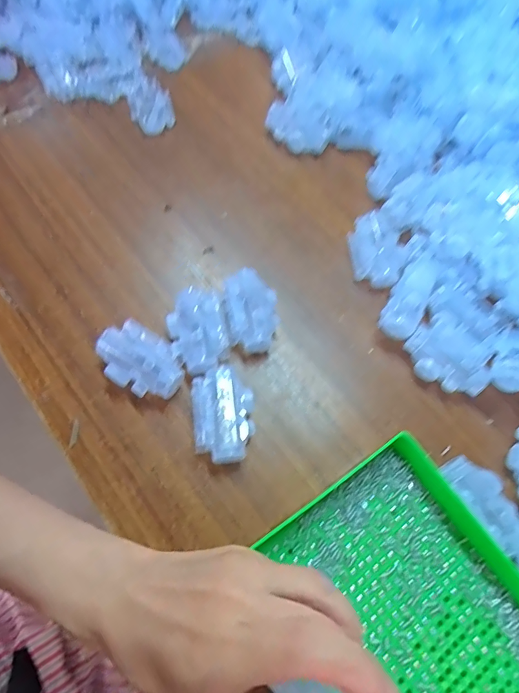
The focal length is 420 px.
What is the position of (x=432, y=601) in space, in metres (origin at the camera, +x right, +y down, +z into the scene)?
(0.116, 0.171, 0.282)

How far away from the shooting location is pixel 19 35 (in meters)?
0.441

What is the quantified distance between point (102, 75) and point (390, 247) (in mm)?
365

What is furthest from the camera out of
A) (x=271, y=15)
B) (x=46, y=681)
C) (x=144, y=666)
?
(x=271, y=15)

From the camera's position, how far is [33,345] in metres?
0.345

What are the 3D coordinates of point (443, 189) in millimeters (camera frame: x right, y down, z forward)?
(176, -150, 401)

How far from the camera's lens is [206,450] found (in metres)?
0.318

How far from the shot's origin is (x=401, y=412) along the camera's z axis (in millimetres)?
348

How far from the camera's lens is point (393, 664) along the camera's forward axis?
26.6 cm

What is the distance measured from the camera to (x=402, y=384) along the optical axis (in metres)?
0.358

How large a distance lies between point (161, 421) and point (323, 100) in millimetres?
375

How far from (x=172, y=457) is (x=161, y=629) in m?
0.138

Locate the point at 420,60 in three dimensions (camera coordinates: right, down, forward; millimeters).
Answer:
(170, -302, 444)

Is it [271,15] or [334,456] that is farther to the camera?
[271,15]

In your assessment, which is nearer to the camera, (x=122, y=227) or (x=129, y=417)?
(x=129, y=417)

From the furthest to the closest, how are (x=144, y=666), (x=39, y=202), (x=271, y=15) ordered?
1. (x=271, y=15)
2. (x=39, y=202)
3. (x=144, y=666)

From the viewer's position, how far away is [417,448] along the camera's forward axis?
30.1 centimetres

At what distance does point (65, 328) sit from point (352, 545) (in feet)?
0.925

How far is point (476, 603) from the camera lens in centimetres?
28.5

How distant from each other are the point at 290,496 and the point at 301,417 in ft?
0.204

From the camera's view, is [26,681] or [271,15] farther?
[271,15]

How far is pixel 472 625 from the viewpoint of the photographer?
280 mm

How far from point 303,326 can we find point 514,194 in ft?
0.705
